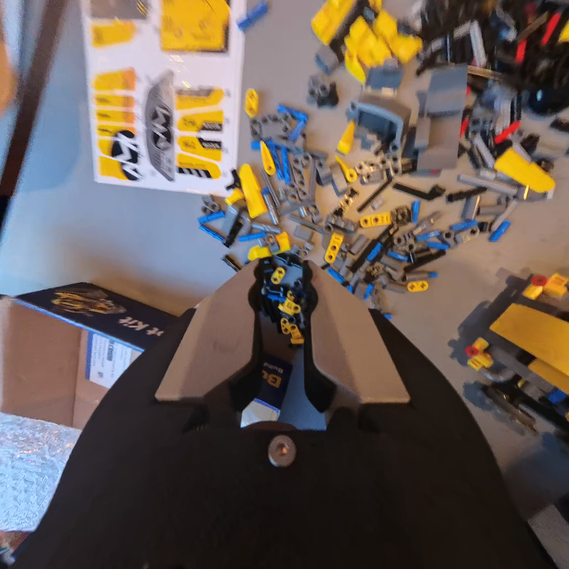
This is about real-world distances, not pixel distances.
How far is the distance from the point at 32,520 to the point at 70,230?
283mm

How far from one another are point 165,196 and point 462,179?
23.6 cm

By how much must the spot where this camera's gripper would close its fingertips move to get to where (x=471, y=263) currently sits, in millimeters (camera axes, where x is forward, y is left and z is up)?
(35, -147, 1)

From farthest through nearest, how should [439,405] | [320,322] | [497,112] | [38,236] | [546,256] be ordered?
[38,236]
[546,256]
[497,112]
[320,322]
[439,405]

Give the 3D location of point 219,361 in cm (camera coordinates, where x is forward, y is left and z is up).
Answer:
(7.3, 2.0, -2.4)

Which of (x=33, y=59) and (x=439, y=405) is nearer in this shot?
(x=439, y=405)

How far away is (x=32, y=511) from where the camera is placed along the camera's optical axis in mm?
230

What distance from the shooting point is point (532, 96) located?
0.506 feet

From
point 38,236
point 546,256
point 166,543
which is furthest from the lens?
point 38,236

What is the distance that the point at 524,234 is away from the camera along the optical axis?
177mm

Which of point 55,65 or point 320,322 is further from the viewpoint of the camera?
point 55,65

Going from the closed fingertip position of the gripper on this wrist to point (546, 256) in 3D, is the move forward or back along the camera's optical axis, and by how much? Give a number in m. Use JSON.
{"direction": "forward", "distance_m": 0.026}

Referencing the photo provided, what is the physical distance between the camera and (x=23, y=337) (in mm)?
208

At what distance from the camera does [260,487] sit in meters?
0.04

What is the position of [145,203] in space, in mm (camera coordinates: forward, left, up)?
(214, 125, 73)

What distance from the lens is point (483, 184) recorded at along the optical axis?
0.563 feet

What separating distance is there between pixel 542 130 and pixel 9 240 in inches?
18.31

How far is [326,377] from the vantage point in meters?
0.07

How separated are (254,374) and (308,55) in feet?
0.71

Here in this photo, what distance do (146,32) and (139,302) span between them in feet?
0.72

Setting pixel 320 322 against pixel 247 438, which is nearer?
pixel 247 438

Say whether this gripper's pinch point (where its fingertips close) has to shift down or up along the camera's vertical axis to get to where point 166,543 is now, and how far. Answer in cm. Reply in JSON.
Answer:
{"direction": "down", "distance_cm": 5.7}

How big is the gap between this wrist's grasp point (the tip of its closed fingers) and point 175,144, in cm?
14.3

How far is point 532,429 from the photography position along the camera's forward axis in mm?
170

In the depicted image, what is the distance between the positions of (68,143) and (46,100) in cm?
3.6

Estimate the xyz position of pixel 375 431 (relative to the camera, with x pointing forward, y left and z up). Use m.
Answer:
(0.057, -0.022, -0.035)

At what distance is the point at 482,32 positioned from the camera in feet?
0.49
